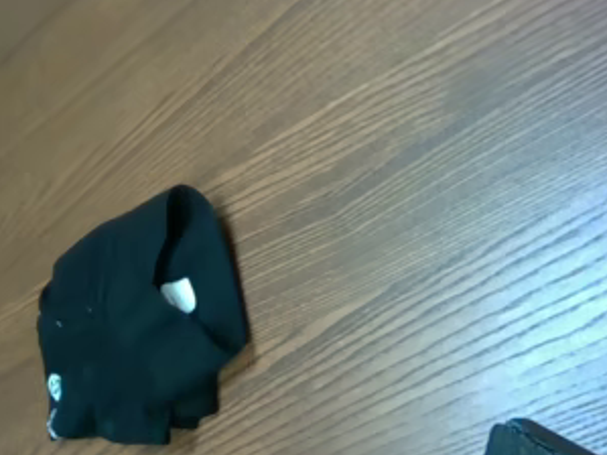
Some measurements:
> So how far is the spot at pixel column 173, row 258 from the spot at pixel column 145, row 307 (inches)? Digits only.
1.8
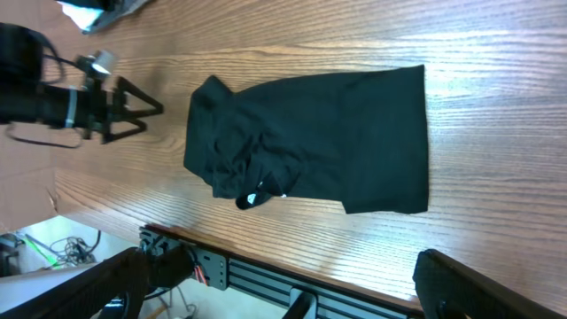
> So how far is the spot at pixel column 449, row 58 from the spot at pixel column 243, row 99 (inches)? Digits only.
11.1
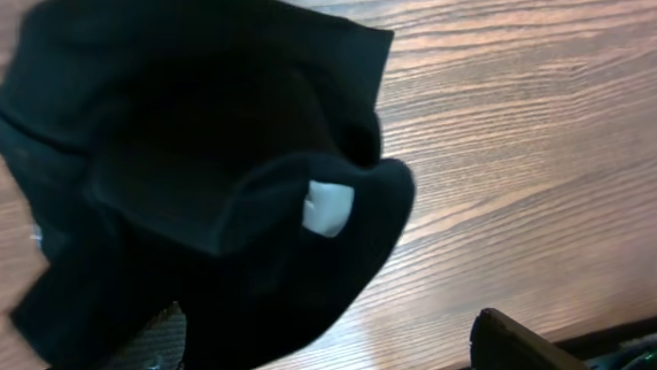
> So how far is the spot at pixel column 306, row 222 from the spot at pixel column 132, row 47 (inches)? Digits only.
5.4
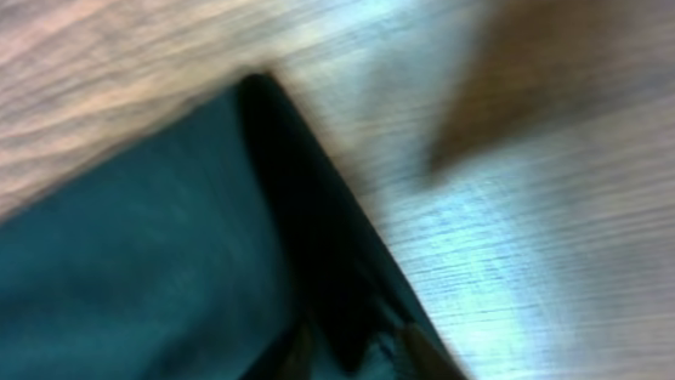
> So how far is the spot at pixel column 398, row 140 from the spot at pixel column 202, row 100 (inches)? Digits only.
2.4
